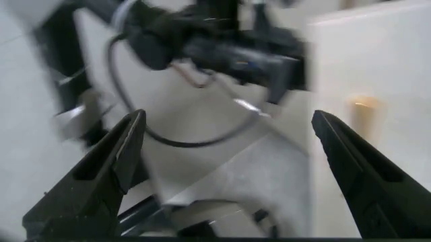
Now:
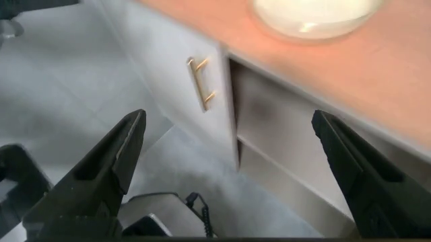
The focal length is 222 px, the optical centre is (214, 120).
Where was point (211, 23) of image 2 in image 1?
out of view
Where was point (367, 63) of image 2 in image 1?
out of view
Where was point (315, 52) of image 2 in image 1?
out of view
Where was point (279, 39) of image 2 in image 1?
out of view
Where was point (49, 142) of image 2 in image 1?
[157, 108]
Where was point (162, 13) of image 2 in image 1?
out of view
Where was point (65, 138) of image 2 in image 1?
[170, 108]
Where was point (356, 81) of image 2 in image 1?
out of view
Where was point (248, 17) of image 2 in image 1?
out of view
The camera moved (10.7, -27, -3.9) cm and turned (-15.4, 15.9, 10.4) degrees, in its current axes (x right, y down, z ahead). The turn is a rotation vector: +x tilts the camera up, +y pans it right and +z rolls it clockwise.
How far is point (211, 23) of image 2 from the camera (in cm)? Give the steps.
Same point in image 1: out of view, so can't triangulate
Depth by eye ≈ 29.9 cm
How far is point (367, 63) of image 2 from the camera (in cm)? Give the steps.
Same point in image 1: out of view, so can't triangulate
Depth by eye ≈ 22.2 cm
